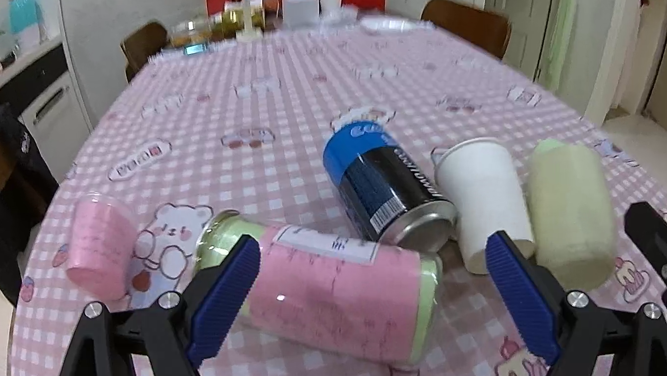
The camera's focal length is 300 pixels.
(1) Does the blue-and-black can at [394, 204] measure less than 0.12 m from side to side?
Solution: yes
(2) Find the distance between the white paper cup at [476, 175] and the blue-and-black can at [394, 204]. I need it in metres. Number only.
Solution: 0.070
